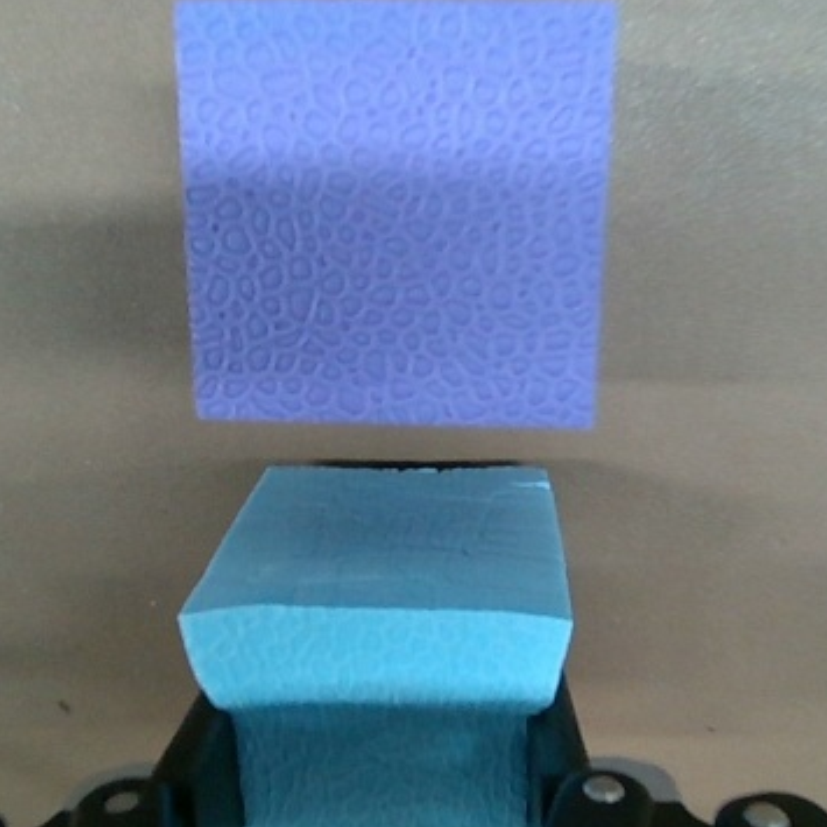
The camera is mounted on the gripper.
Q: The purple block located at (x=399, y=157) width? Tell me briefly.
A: The purple block located at (x=399, y=157): about 56mm.
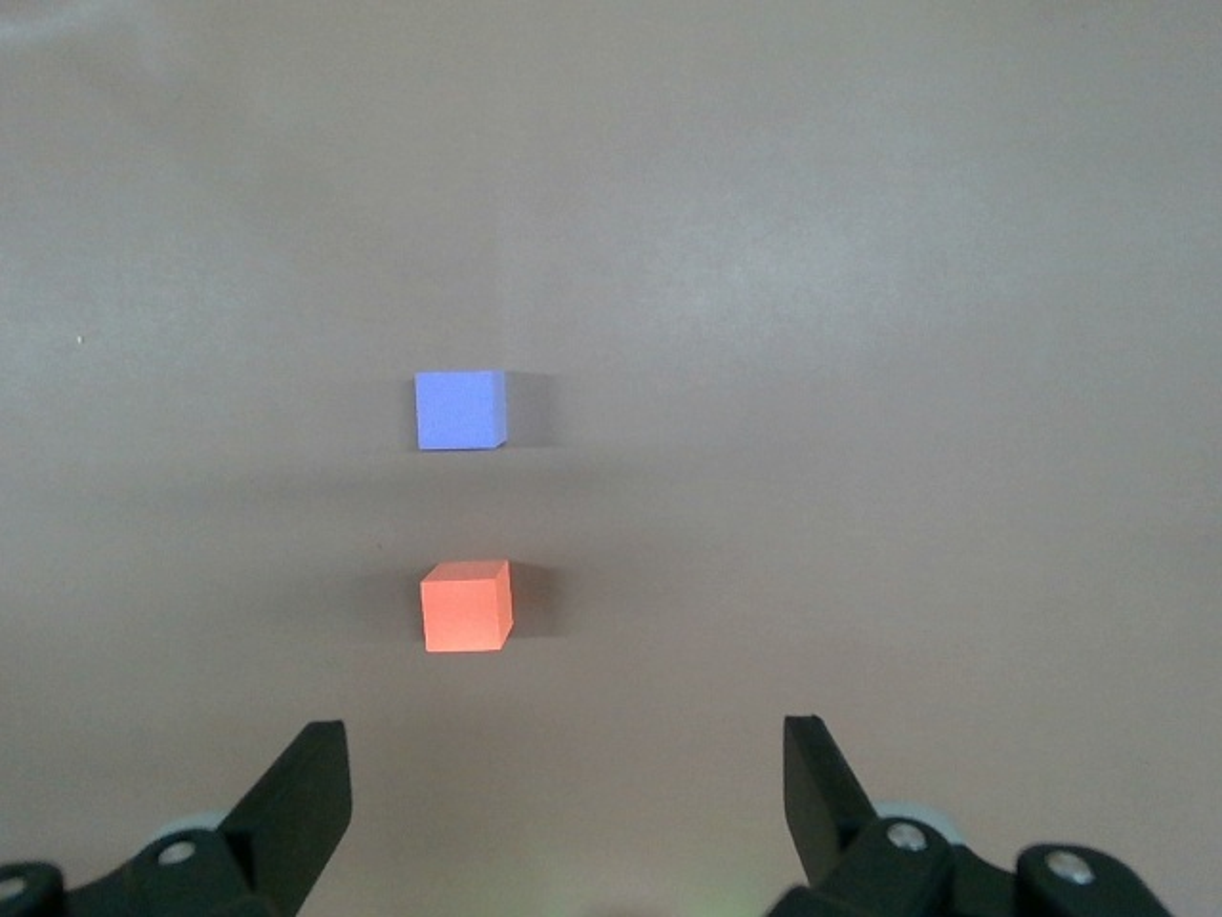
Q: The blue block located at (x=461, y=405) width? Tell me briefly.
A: The blue block located at (x=461, y=405): about 67mm.
